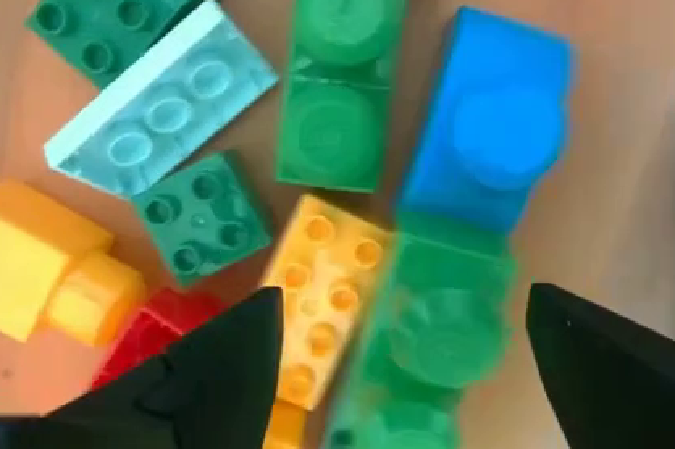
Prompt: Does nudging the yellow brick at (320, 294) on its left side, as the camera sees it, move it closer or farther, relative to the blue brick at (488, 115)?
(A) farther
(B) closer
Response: B

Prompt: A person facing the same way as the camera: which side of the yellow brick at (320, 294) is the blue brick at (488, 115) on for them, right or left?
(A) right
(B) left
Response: A

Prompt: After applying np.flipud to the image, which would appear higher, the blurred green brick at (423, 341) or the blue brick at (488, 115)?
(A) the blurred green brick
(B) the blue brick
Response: A

